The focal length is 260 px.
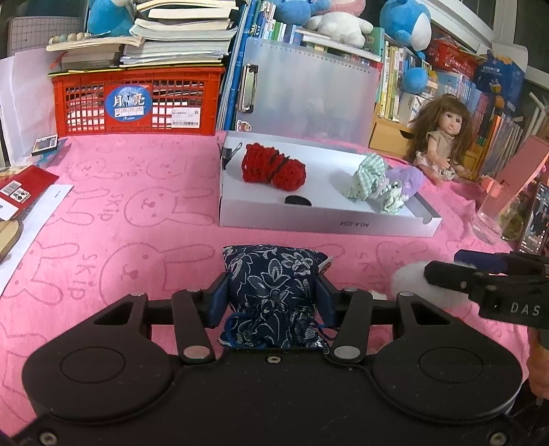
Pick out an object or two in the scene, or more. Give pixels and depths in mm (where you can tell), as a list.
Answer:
- white fluffy toy (410, 281)
- navy floral pouch (273, 295): 134 mm
- pink bunny-print cloth (130, 220): 246 mm
- purple plush (407, 178): 360 mm
- white tray (329, 225): 282 mm

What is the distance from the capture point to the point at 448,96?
0.521 metres

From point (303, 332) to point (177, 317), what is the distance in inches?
2.83

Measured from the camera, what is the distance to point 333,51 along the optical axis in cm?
50.2

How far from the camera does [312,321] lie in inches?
5.05

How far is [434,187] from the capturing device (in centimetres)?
50.3

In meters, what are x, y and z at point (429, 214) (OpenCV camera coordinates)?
(0.234, -0.002, 0.334)

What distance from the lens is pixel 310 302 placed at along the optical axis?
0.440 feet

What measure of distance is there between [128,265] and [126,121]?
38.9 cm

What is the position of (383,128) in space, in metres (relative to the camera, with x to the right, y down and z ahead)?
(0.285, -0.228, 0.594)

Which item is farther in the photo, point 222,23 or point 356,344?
point 222,23

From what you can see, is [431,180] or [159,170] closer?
[159,170]

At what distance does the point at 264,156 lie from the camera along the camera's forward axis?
0.330m

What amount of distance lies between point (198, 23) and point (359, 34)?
382 mm

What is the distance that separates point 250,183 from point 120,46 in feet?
1.277

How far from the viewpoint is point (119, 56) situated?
1.185 feet

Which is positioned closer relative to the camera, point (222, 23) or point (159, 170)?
point (159, 170)

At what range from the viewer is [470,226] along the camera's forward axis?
0.384 meters
